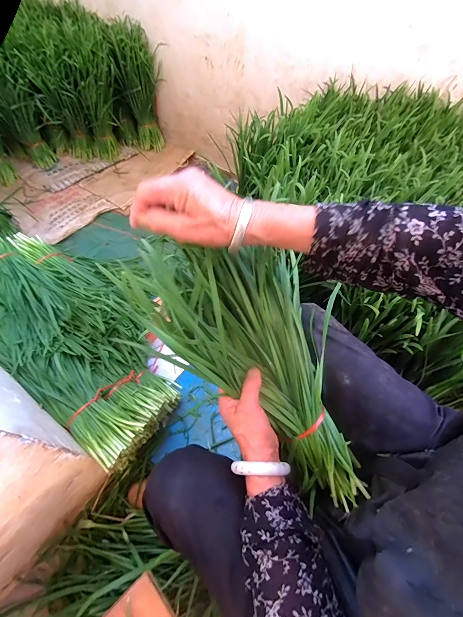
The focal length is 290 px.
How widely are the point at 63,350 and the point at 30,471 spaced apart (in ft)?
1.06

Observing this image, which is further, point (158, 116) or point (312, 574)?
point (158, 116)

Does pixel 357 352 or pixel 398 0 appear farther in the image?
pixel 398 0

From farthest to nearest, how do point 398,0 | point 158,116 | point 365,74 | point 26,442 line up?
point 158,116
point 365,74
point 398,0
point 26,442

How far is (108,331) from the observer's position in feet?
2.67

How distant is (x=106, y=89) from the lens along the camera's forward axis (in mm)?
1277

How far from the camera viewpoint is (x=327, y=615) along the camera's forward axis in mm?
271

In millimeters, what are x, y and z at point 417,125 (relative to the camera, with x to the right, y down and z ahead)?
(526, -516, 820)

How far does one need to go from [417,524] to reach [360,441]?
0.20 meters

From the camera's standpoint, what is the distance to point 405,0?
745 millimetres

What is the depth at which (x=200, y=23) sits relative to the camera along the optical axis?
1089 mm

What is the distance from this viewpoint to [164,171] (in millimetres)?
1478

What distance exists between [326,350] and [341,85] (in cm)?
94.5

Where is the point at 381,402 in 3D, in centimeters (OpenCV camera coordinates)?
(22.0, 13.9, 42.8)

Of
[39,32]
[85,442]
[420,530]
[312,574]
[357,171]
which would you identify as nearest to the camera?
[420,530]

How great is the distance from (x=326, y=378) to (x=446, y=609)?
0.27 m

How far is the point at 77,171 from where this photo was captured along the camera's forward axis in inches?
58.60

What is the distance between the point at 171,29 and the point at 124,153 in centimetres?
61.8

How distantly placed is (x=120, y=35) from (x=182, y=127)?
1.339 feet

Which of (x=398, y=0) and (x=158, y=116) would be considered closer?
(x=398, y=0)

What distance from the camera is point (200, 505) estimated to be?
1.093 ft

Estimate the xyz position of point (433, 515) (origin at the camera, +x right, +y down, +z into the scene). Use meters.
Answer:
(0.162, 0.166, 0.233)

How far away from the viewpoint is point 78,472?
58.0cm
